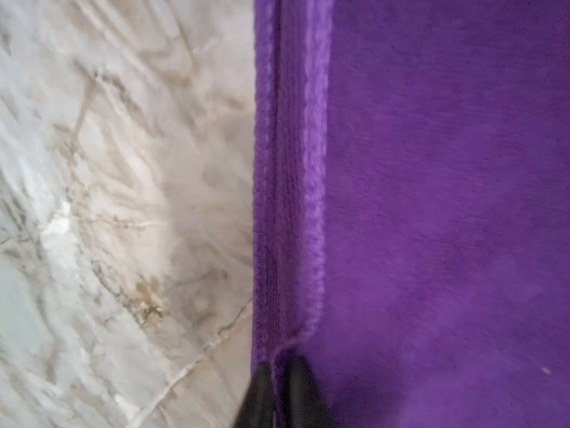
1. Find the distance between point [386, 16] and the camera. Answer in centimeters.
Somewhere near 6.2 centimeters.
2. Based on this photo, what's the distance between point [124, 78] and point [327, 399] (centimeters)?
I get 13.2 centimeters.
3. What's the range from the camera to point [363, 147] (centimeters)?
Around 7.3 centimeters.
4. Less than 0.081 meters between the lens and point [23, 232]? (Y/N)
N
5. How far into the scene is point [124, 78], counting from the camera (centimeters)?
Approximately 9.3 centimeters.
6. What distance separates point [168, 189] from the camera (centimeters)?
The depth is 10.0 centimeters.
